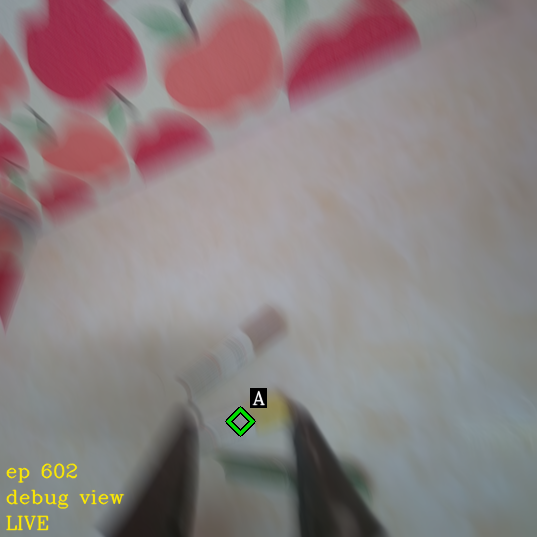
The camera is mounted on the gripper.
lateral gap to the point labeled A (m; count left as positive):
-0.001
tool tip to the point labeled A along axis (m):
0.142
